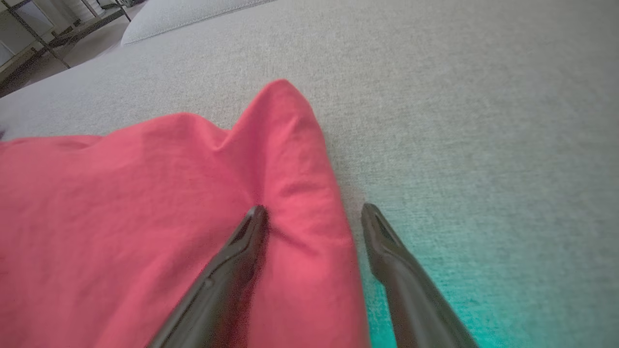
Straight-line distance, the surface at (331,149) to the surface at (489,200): 7.2 cm.
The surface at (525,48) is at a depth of 13.5 cm.
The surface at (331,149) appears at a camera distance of 12.1 cm.
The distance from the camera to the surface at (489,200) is 9.5 cm.
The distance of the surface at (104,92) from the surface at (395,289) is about 27.7 cm.
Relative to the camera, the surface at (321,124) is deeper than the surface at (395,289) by 5.7 cm.
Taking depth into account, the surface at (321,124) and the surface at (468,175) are 7.4 cm apart.
